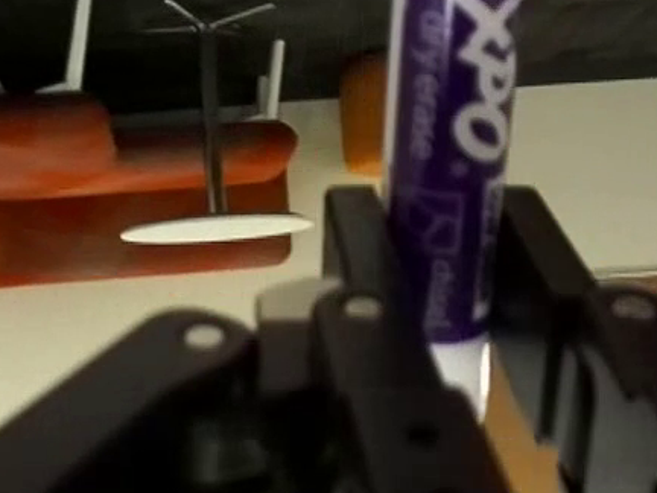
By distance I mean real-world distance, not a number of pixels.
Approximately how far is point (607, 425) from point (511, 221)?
0.040m

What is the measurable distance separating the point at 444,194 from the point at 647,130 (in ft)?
16.198

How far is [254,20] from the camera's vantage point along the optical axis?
3.850 metres

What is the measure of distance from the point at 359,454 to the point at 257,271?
15.042 feet

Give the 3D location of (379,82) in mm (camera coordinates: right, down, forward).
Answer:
(203, -666, 4516)

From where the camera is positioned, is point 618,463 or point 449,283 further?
point 449,283

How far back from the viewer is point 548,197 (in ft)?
15.792

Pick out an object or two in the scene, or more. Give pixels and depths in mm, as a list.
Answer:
- marker [467, 31]: 143 mm

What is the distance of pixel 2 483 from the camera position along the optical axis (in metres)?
0.097

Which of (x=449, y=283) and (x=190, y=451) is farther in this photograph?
(x=449, y=283)

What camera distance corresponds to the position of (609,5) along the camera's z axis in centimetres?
405.8

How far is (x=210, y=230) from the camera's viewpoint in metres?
3.644

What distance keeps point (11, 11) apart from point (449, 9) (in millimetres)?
3543

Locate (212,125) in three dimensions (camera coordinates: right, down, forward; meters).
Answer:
(-0.431, -0.447, 4.070)

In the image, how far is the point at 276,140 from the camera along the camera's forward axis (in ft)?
14.043

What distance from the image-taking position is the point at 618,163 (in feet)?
15.919

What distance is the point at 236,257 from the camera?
4506 millimetres
